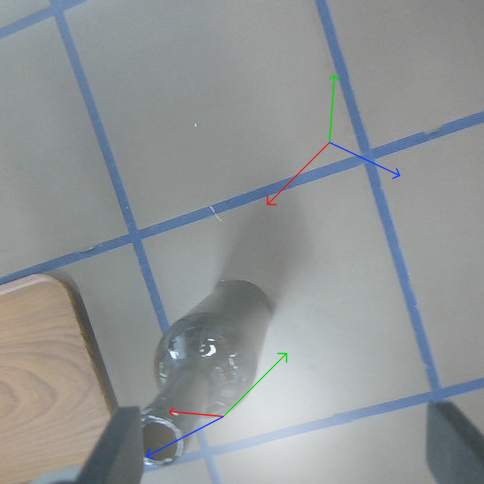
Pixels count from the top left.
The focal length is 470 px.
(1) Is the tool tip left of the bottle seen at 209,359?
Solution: Nope.
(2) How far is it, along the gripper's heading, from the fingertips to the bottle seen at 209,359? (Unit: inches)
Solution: Approximately 5.4 inches.
